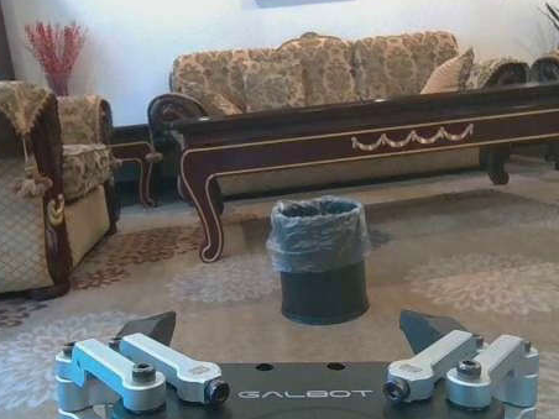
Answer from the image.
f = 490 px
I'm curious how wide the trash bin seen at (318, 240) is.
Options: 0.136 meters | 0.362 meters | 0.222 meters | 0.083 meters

0.222 meters

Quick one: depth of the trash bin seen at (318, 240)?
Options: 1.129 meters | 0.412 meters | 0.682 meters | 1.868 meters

1.129 meters

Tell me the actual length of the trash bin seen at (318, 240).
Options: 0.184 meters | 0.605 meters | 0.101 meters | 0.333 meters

0.333 meters

